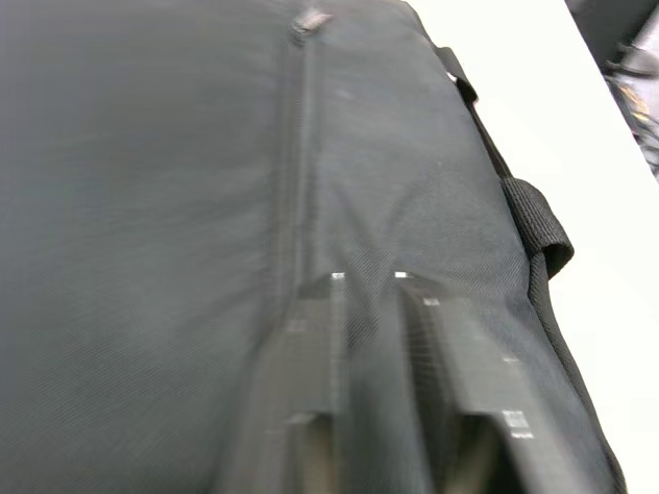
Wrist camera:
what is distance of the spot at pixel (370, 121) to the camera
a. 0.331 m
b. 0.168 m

b

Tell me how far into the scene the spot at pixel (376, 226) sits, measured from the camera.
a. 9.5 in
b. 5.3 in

b

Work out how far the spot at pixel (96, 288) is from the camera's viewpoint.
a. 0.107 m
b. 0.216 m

a

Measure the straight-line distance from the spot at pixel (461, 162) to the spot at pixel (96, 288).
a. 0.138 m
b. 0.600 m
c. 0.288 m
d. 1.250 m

a

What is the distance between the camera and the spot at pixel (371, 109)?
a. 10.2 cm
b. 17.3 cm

b

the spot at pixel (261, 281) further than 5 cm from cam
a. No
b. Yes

b

